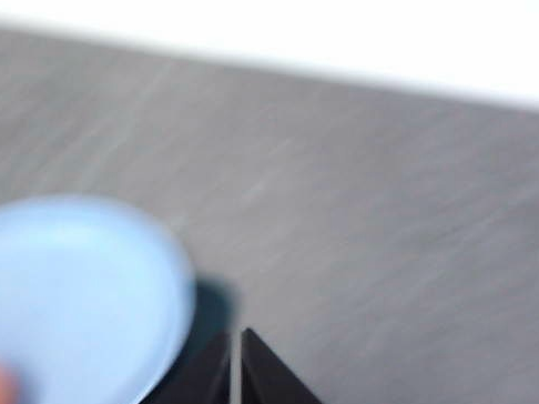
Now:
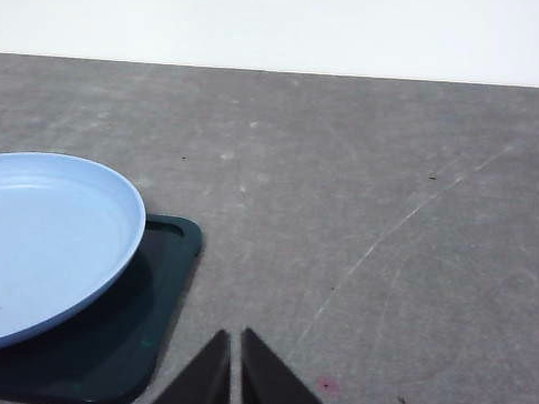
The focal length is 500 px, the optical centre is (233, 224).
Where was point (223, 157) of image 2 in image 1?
[255, 189]
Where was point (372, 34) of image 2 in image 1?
[404, 42]
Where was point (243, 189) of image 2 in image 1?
[275, 235]
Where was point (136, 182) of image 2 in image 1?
[173, 223]
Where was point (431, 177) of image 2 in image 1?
[458, 226]
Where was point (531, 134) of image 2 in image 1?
out of view
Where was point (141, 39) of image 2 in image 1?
[162, 26]
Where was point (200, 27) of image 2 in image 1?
[225, 19]
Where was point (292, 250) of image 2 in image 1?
[326, 318]
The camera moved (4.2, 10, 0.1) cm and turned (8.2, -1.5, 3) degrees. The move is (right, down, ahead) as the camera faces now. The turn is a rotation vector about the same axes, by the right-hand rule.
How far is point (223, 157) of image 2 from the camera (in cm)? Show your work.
In image 1: (255, 189)
Lens distortion: small
Corrected for the turn = (255, 189) rotated by (-8.2, 1.5, -3) degrees = (268, 259)
Shift in y = 259 - 157 = 102 px
Pixels from centre = 259 - 224 = 35 px
Depth = (focal length · move down - pixels from centre · move ahead) / shift = (500 · 10 - 35 · 0.1) / 102 = (5000 - 3.5) / 102 = 4996.5 / 102 = 49.0 cm
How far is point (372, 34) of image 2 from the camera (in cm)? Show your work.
In image 1: (404, 42)
Lens distortion: small
Corrected for the turn = (404, 42) rotated by (-8.2, 1.5, -3) degrees = (404, 110)
Shift in y = 110 - 34 = 76 px
Pixels from centre = 110 - 224 = -114 px
Depth = (focal length · move down - pixels from centre · move ahead) / shift = (500 · 10 - (-114) · 0.1) / 76 = (5000 - (-11.4)) / 76 = 5011.4 / 76 = 65.9 cm
